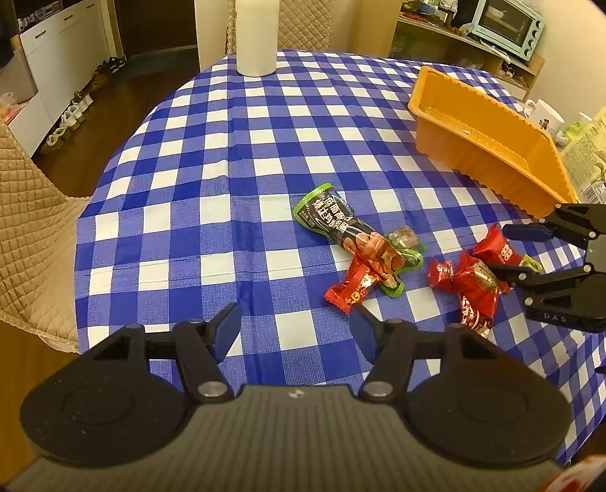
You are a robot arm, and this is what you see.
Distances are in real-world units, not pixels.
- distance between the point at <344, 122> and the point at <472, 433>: 368 mm
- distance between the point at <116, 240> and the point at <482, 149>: 399 mm
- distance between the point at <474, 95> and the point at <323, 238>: 388 mm
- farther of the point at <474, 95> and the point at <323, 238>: the point at <474, 95>
